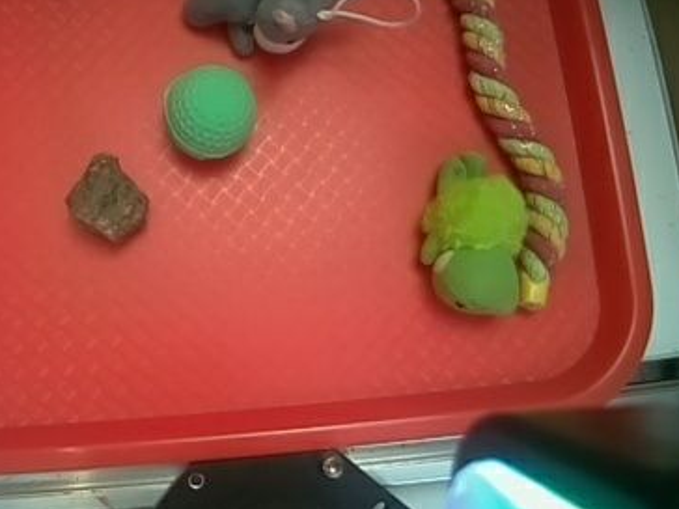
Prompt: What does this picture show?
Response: It shows a red tray holding a green textured ball, a brown rock-like lump, a green plush toy, a multicolored twisted rope-like item and part of a gray plush toy.

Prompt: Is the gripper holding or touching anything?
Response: No, nothing can be seen being held or touched by the gripper.

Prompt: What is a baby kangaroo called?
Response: A joey

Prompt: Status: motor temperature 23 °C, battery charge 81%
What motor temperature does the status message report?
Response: The motor temperature is 23 °C.

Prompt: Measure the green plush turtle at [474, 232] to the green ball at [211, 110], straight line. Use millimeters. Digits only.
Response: 125

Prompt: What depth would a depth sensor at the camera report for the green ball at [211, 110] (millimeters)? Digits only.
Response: 258

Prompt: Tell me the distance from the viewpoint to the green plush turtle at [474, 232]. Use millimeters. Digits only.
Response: 280

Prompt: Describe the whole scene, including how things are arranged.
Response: A red tray with a textured surface fills most of the view, with a brown rough lump and a green dimpled ball on the left and a gray plush toy partly cut off at the top. On the right, a green plush toy lies against a twisted multicolored rope-like item. Along the bottom edge, outside the tray, are a black bracket with screws and a blurry dark object with a pale teal glow.

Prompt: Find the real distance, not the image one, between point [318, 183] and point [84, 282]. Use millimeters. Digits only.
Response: 121

